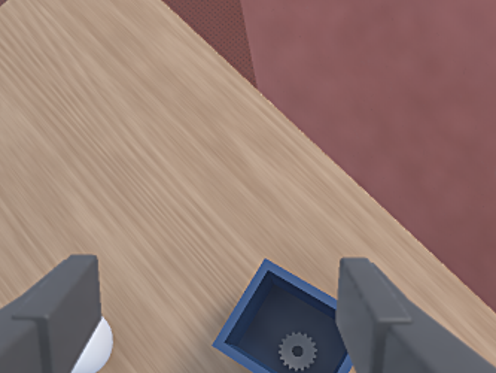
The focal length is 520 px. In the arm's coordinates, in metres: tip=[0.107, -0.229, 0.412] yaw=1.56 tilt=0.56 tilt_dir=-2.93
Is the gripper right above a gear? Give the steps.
Gear: at (289, 348)
Where the gripper would land: (284, 345)
Offset right in the image ≈ 0.005 m
Offset up in the image ≈ -0.003 m
Image right, in the arm's axes = (cos(yaw), sin(yaw)) = (cos(1.56), sin(1.56)) = (0.011, 1.000)
Image up, in the arm's axes = (-sin(yaw), cos(yaw)) = (-1.000, 0.011)
Move = offset right × image right + offset up × image up = 0.005 × (0.011, 1.000) + (-0.003) × (-1.000, 0.011) = (0.003, 0.005) m
Goal = tip + move = (0.107, -0.229) + (0.003, 0.005) = (0.110, -0.224) m
Distance to move = √(0.003² + 0.005²) = 0.006 m
Lined up (within 0.02 m)? 0.006 < 0.02, so yes
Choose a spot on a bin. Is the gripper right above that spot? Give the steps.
Bin: at (282, 323)
Where the gripper would land: (284, 345)
Offset right in the image ≈ -0.002 m
Offset up in the image ≈ 0.021 m
Image right, in the arm's axes = (cos(yaw), sin(yaw)) = (cos(1.56), sin(1.56)) = (0.011, 1.000)
Image up, in the arm's axes = (-sin(yaw), cos(yaw)) = (-1.000, 0.011)
Move = offset right × image right + offset up × image up = -0.002 × (0.011, 1.000) + 0.021 × (-1.000, 0.011) = (-0.021, -0.002) m
Goal = tip + move = (0.107, -0.229) + (-0.021, -0.002) = (0.086, -0.231) m
Distance to move = √((-0.021)² + (-0.002)²) = 0.021 m
Lined up (within 0.02 m)? 0.021 ≥ 0.02, so no
